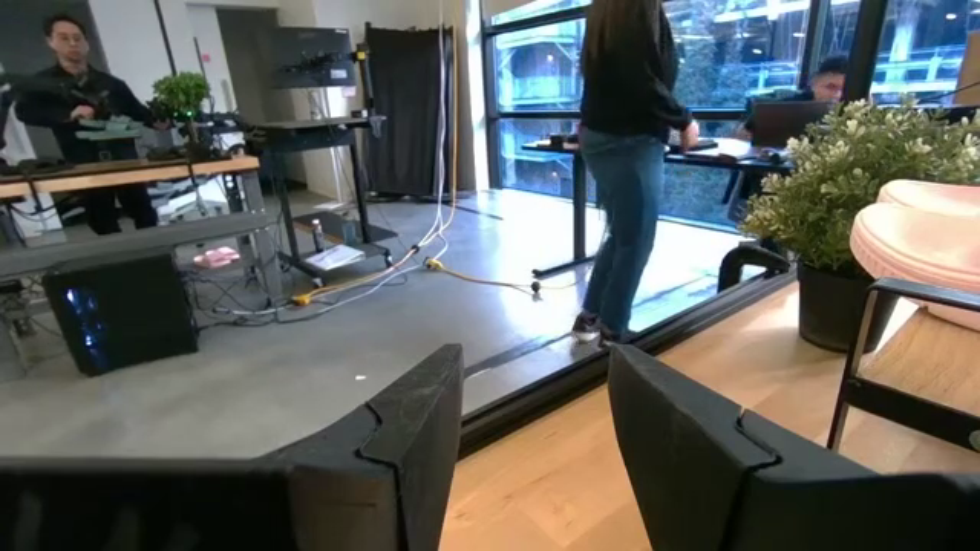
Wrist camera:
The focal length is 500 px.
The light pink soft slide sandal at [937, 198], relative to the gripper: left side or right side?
right
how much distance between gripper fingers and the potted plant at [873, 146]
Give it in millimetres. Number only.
430
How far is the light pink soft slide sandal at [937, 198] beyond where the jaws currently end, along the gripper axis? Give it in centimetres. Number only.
18.2
